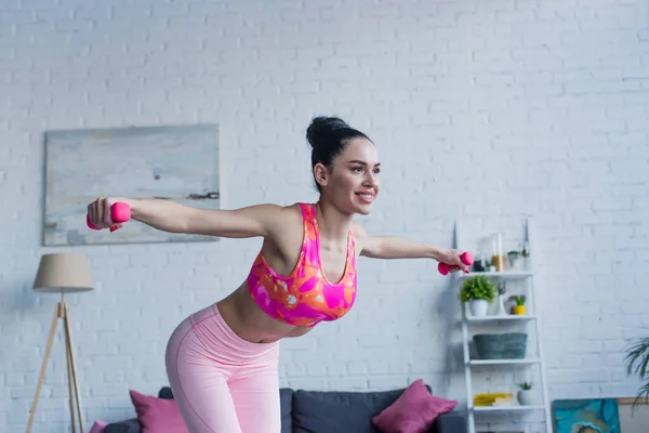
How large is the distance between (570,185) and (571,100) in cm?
56

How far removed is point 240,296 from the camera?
7.18 feet

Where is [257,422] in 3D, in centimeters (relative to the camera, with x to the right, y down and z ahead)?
(-19, 58, 220)

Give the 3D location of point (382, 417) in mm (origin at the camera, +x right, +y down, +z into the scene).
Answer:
(323, 1120, 4352)

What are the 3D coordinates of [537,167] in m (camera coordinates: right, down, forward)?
(1.36, -0.31, 4.97)

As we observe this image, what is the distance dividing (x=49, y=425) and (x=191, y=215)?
141 inches

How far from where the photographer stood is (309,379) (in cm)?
487

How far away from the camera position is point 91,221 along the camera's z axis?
1725mm

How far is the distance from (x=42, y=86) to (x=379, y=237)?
11.8 feet

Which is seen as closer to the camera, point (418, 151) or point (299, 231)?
point (299, 231)

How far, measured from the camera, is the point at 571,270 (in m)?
4.87

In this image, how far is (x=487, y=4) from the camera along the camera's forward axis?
16.9 feet

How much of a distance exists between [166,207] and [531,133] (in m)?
3.61

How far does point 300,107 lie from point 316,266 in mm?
3118

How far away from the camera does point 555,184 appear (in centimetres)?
495

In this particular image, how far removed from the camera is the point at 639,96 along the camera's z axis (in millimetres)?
4980

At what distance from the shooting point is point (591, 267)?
4.86m

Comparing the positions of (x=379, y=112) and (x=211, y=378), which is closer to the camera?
(x=211, y=378)

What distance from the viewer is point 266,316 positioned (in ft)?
6.99

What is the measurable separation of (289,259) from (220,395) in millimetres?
409
